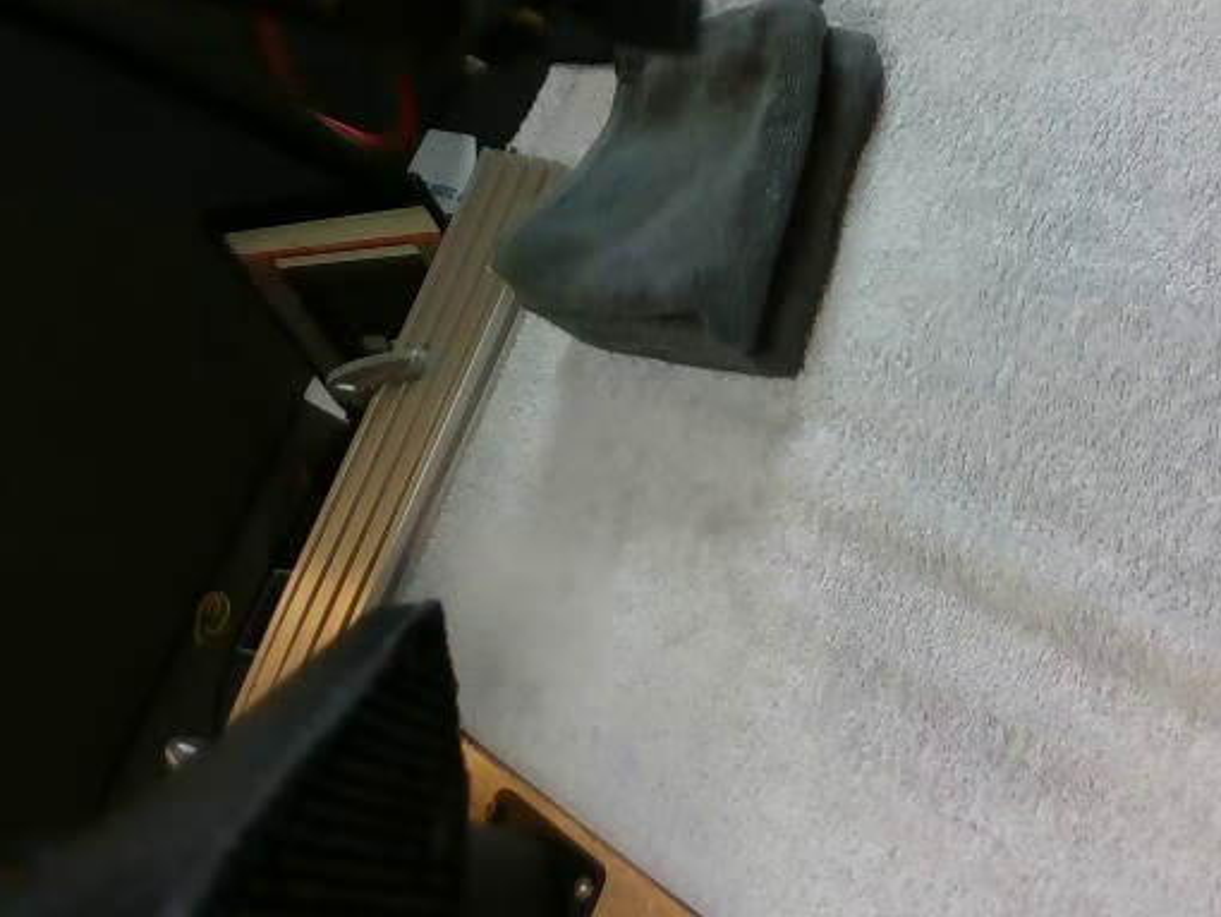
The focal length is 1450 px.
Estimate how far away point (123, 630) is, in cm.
129.5
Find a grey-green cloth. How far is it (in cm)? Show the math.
Pixel: (683, 247)
Opposite edges: (636, 352), (738, 8)
Size in the image = √((738 − 636)² + (352 − 8)²) = 359 px
Actual size ≈ 15.1 cm
Depth = focal length × actual size / size in the image = 1450 × 15.1 / 359 = 61.0 cm
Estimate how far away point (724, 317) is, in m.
0.567
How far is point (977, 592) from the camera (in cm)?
49.1
